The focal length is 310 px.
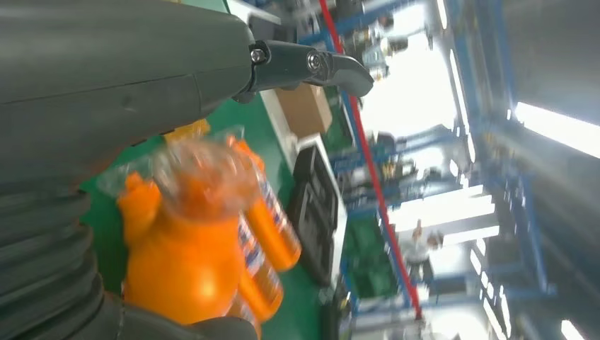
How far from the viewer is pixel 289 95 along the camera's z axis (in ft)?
3.569

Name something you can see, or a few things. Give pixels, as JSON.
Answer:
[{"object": "cap", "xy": [206, 166]}]
